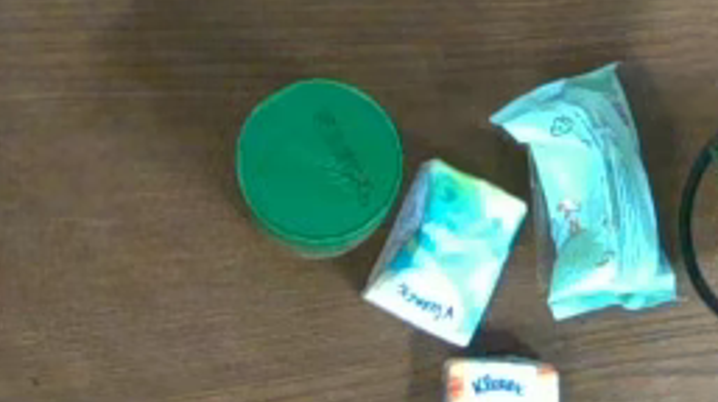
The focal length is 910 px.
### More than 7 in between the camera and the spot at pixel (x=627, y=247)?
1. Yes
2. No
1.

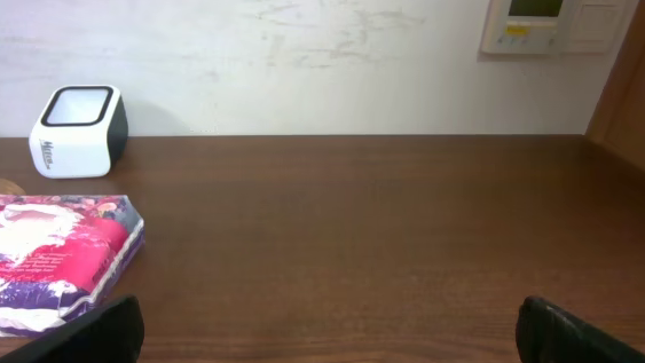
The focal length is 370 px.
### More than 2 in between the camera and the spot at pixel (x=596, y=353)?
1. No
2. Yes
2.

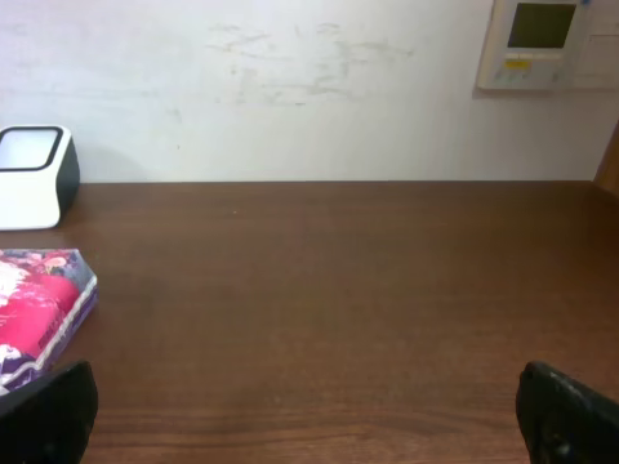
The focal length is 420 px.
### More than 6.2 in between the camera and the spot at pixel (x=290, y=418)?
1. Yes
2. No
1.

